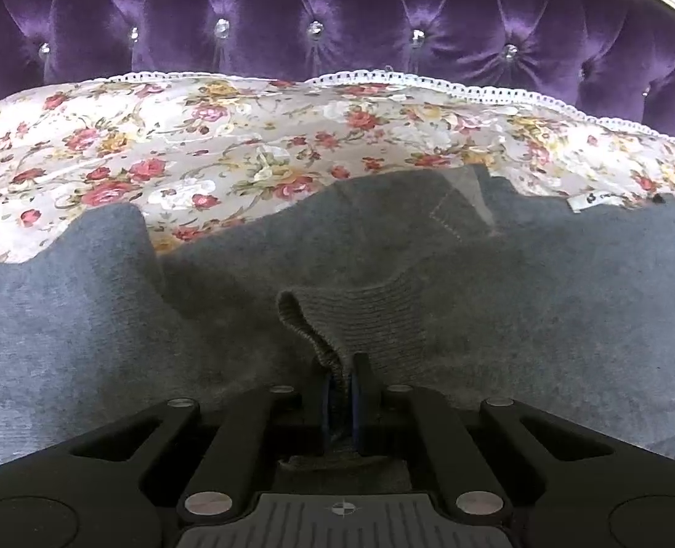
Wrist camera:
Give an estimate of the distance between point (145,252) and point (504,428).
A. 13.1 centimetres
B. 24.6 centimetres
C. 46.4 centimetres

A.

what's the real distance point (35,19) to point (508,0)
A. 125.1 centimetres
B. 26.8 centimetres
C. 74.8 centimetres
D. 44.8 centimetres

D.

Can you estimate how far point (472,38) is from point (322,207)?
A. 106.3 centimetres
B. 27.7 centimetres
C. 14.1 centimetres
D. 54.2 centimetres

B.

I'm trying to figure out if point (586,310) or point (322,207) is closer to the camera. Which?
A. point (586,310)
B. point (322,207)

A.

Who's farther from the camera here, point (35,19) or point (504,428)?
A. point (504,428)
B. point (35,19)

B.

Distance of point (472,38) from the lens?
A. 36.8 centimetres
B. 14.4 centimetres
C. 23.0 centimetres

A.

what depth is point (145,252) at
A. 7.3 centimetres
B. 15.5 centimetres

B.

